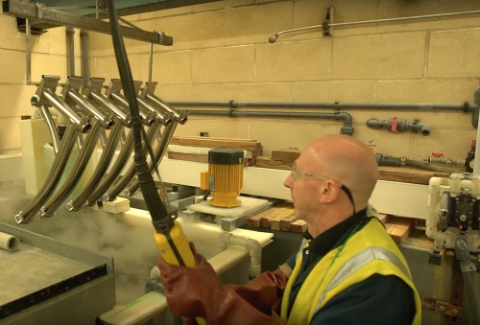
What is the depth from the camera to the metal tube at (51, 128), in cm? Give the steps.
Edge pixels: (42, 104), (59, 148)
Actual size across the line of sight ~ 14.2 cm
Apparent size = sqrt((59 - 42)**2 + (148 - 104)**2) = 47 px
Focal length ~ 380 px
Distance from the camera = focal length * actual size / apparent size = 380 * 14.2 / 47 = 114.8 cm
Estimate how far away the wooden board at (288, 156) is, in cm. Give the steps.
Edge pixels: (271, 153), (299, 155)
Actual size across the line of sight ~ 14.0 cm
Apparent size = sqrt((299 - 271)**2 + (155 - 153)**2) = 28 px
Distance from the camera = focal length * actual size / apparent size = 380 * 14.0 / 28 = 190.0 cm
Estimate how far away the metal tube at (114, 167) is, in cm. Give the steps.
Edge pixels: (132, 130), (86, 205)
Actual size across the line of sight ~ 26.9 cm
Apparent size = sqrt((132 - 86)**2 + (205 - 130)**2) = 88 px
Distance from the camera = focal length * actual size / apparent size = 380 * 26.9 / 88 = 116.2 cm
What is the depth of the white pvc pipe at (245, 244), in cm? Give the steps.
Edge pixels: (224, 232), (257, 275)
Actual size across the line of sight ~ 20.2 cm
Apparent size = sqrt((257 - 224)**2 + (275 - 232)**2) = 54 px
Distance from the camera = focal length * actual size / apparent size = 380 * 20.2 / 54 = 142.1 cm
